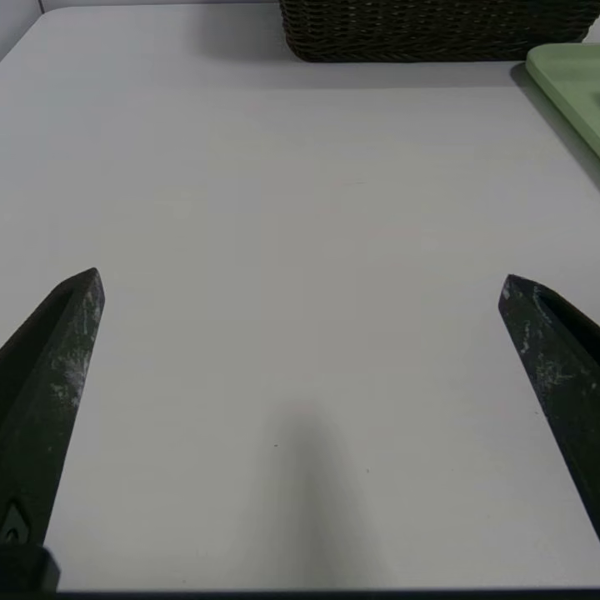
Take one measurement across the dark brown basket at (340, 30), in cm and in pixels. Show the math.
Physical size: about 23.1 cm
Edge pixels: (285, 30), (587, 30)
Size in pixels = 587 - 285 = 302 px
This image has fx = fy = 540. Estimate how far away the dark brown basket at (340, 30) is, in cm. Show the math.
Depth = focal length * physical size / size in pixels = 540 * 23.1 / 302 = 41.3 cm
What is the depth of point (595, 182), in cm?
30.5
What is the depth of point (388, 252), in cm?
26.5
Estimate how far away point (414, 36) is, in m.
0.41
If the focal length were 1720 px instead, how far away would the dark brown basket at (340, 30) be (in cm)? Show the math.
Depth = focal length * physical size / size in pixels = 1720 * 23.1 / 302 = 131.6 cm
